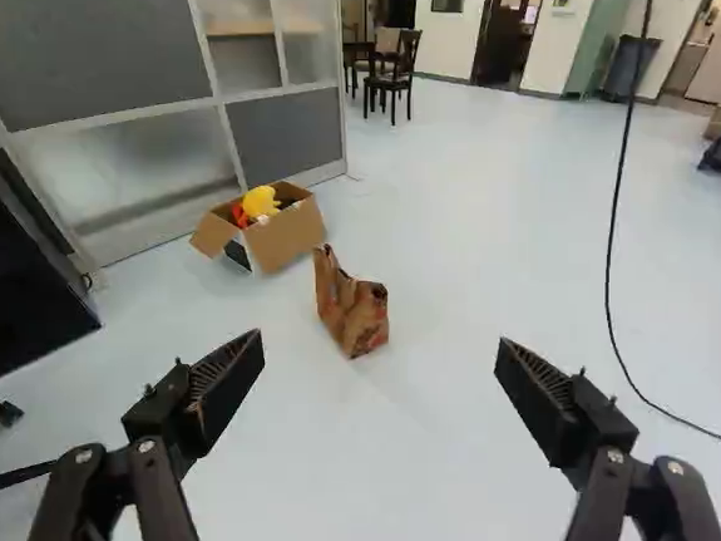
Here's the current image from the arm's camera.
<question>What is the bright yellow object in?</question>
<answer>The bright yellow object is in an open cardboard box.</answer>
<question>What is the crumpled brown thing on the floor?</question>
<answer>It looks like a crumpled brown paper bag.</answer>
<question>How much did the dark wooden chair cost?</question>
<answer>The photo can't show what the chair cost, so I can't tell.</answer>
<question>Order the spot at (699, 264) and the spot at (668, 42) by distance to the camera: which is closest?</question>
<answer>The spot at (699, 264).</answer>
<question>Which sits in front relative to the camera, the pale floor @ (468, 275) or the spot at (226, 332)?</question>
<answer>The spot at (226, 332).</answer>
<question>Are the camera and the grey partition @ (287, 136) separated by more than 1.2 metres?</question>
<answer>Yep.</answer>
<question>From the camera's point of view, is the spot at (568, 37) or the spot at (391, 407) farther away?</question>
<answer>The spot at (568, 37).</answer>
